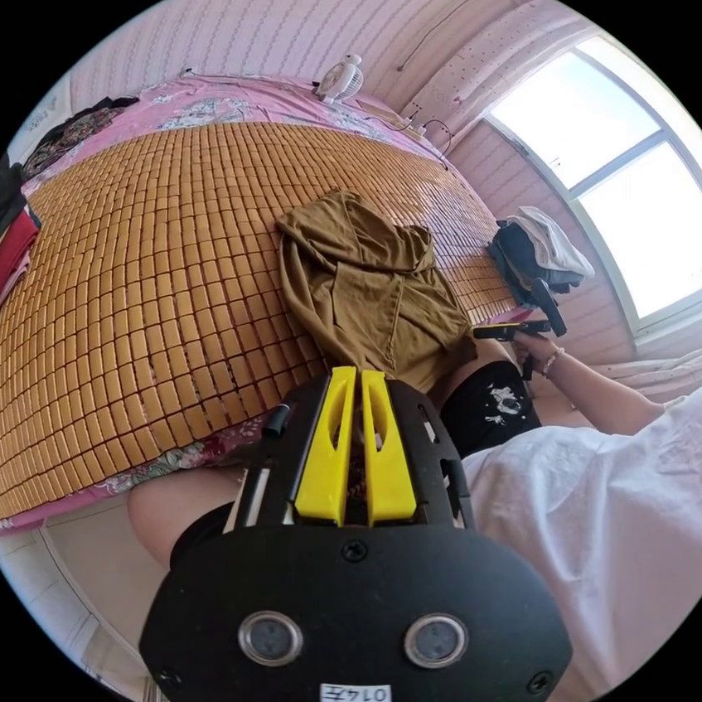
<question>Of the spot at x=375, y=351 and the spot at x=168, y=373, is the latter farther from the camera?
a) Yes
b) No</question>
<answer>b) No</answer>
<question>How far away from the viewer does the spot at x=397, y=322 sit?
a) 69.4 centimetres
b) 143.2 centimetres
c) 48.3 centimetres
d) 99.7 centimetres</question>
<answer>c) 48.3 centimetres</answer>
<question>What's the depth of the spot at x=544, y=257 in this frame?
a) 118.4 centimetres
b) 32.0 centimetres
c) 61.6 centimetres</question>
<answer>c) 61.6 centimetres</answer>
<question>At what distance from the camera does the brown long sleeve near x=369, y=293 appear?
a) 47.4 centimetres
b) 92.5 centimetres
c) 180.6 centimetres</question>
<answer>a) 47.4 centimetres</answer>
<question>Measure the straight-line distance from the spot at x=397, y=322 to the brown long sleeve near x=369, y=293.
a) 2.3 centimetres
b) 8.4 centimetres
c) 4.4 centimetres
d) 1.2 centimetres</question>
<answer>b) 8.4 centimetres</answer>
